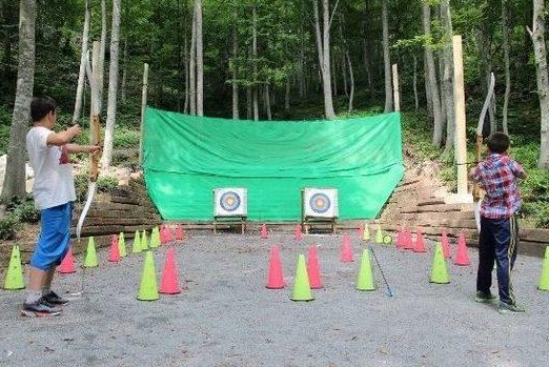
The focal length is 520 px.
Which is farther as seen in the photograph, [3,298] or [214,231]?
[214,231]

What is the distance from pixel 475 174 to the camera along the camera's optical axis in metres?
5.00

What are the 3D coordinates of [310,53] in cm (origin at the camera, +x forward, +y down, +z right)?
(3772, -944, 262)

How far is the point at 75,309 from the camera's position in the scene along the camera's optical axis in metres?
4.49

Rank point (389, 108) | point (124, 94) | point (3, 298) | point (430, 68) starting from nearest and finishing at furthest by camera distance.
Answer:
1. point (3, 298)
2. point (430, 68)
3. point (389, 108)
4. point (124, 94)

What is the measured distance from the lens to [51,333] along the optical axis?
12.1 feet

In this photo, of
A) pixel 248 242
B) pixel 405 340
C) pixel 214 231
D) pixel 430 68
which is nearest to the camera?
pixel 405 340

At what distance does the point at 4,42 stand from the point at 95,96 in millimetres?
24212

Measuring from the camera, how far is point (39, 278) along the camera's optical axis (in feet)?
13.8

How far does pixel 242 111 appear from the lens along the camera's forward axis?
103 ft

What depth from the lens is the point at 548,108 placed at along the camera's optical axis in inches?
435

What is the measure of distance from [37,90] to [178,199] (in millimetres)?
14237

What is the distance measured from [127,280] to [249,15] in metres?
22.0

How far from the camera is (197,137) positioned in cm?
1423

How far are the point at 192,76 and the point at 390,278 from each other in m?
17.0

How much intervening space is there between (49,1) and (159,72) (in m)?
6.65

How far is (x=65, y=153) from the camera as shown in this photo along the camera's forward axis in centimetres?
439

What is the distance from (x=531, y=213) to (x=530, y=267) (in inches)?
87.6

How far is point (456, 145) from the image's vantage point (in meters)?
10.1

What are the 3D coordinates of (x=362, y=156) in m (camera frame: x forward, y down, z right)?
(14.80, -0.77, 2.47)

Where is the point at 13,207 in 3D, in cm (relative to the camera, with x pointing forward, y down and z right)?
(833, 39, -423)

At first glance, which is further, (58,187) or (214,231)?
(214,231)

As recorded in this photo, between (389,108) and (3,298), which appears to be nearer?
(3,298)
